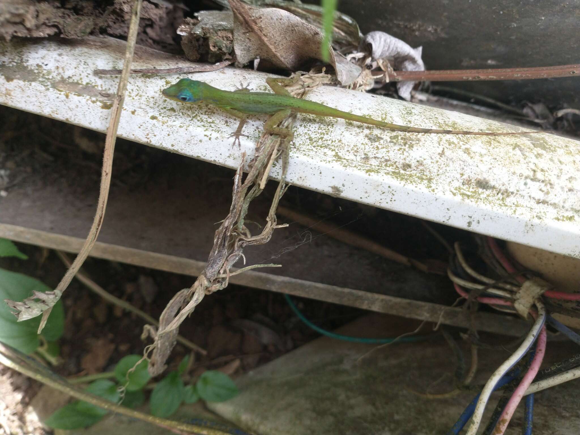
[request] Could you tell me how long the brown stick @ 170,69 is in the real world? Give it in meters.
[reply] around 0.068 m
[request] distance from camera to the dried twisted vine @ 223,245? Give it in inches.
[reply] around 7.4 in
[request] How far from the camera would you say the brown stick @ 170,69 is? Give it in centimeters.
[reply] around 20.3 cm
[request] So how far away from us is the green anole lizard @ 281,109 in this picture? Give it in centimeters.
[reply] around 19.5 cm
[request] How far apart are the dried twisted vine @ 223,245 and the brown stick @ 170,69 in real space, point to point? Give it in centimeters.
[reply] around 8.8 cm
